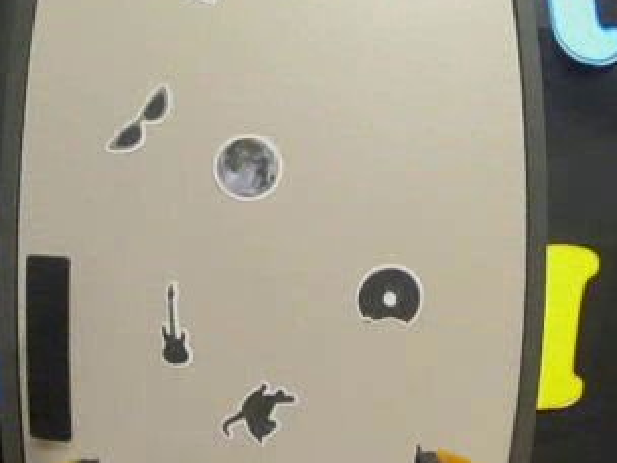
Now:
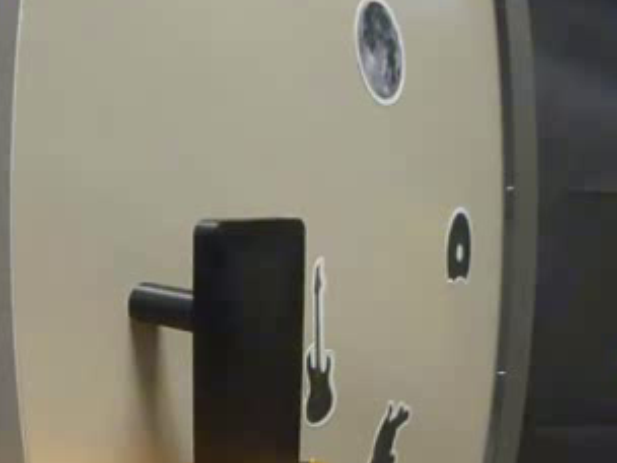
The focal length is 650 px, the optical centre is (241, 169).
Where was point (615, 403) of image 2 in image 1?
hidden
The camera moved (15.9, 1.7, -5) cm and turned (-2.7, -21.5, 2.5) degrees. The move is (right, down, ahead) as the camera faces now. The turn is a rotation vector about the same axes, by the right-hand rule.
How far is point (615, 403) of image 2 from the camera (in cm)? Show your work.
Match in image 1: hidden, so can't triangulate
Estimated depth ≈ 70.9 cm
